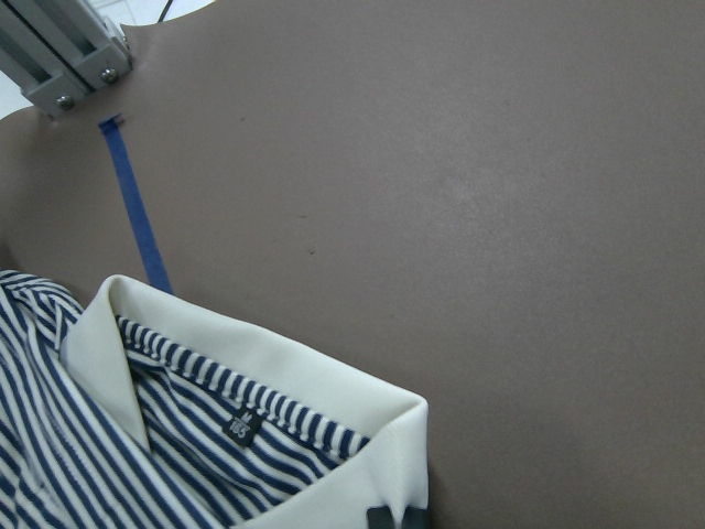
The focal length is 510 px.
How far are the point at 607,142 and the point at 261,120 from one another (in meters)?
0.18

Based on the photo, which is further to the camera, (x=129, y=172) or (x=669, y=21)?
(x=129, y=172)

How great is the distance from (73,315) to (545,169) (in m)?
0.24

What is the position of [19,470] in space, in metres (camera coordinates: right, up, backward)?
(-0.144, -0.089, -0.218)

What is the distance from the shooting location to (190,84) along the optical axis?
317 mm

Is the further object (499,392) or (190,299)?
(190,299)

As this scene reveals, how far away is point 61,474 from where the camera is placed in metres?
0.21

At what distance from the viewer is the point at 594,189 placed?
0.708ft

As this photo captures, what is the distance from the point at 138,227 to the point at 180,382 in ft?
0.33

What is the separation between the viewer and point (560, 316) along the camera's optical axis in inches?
7.76

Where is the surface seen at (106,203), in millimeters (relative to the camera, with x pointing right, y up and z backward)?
(-142, 34, -292)

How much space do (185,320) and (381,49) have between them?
18.1 centimetres

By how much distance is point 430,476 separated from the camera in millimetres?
185

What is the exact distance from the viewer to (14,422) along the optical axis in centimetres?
22.7

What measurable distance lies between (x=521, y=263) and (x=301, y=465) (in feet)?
0.39

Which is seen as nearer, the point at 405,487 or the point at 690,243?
the point at 405,487

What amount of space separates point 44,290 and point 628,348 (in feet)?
0.89

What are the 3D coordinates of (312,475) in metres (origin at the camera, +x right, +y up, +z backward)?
(-0.016, -0.080, -0.191)

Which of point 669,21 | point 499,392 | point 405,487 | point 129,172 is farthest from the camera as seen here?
point 129,172

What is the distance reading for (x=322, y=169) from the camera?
0.26 m

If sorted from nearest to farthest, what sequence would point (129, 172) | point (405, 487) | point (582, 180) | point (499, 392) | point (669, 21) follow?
point (405, 487) → point (499, 392) → point (582, 180) → point (669, 21) → point (129, 172)

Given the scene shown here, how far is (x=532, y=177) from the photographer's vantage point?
226mm

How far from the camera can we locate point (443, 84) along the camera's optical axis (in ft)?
0.86
